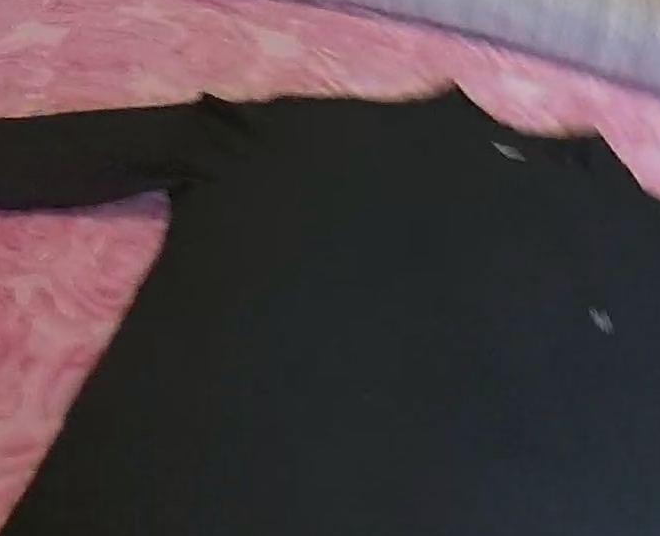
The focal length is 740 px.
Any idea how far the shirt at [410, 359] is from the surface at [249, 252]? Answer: 172 mm
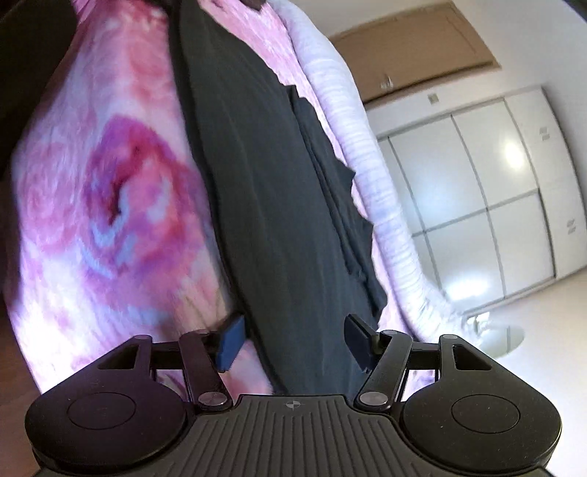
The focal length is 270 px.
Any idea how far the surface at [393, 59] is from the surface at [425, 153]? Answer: 926 mm
